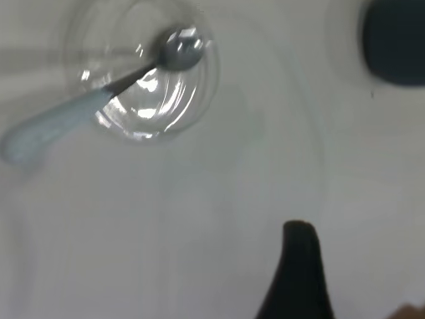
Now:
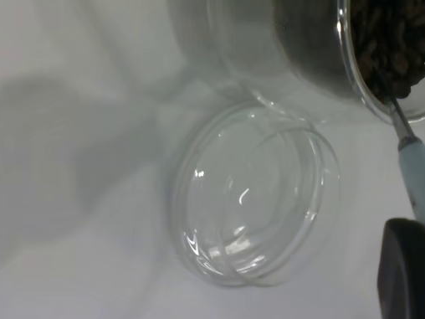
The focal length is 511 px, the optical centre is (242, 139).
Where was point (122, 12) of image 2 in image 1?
out of view
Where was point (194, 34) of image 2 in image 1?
out of view
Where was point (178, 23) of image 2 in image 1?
out of view
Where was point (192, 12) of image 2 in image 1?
out of view
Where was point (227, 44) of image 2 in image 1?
out of view
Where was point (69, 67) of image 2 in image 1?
out of view
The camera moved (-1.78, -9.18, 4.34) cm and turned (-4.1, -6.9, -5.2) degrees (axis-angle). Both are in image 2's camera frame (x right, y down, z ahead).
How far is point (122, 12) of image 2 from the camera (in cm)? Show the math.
Match in image 1: out of view, so can't triangulate
Depth: about 19.1 cm
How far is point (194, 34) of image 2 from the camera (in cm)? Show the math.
Match in image 1: out of view, so can't triangulate
Depth: about 21.3 cm
